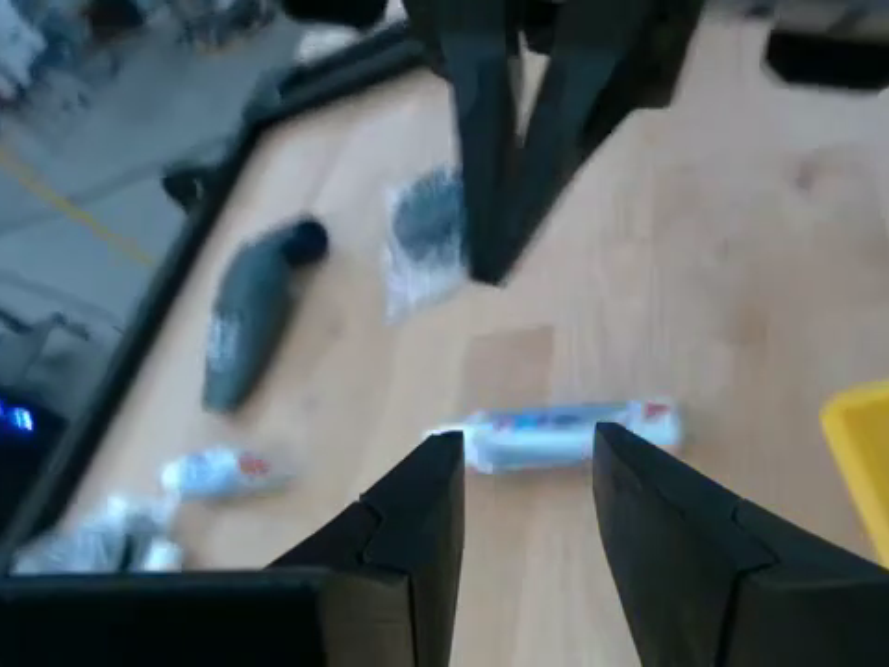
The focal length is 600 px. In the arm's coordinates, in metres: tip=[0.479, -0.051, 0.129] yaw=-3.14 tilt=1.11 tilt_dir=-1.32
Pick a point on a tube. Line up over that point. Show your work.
Tube: at (565, 436)
Spot straight below the gripper: (673, 625)
Error right in the picture ≈ -0.023 m
Error up in the picture ≈ 0.067 m
Picture right, in the arm's axes = (cos(yaw), sin(yaw)) = (cos(-3.14), sin(-3.14)) = (-1.000, -0.002)
Picture up, in the arm's axes = (-sin(yaw), cos(yaw)) = (0.002, -1.000)
Move = error right × picture right + error up × picture up = -0.023 × (-1.000, -0.002) + 0.067 × (0.002, -1.000) = (0.023, -0.067) m
Goal = tip + move = (0.479, -0.051) + (0.023, -0.067) = (0.502, -0.118) m
Length of the move = √(0.023² + (-0.067)²) = 0.071 m
Lined up already (within 0.02 m)? 0.071 ≥ 0.02, so no
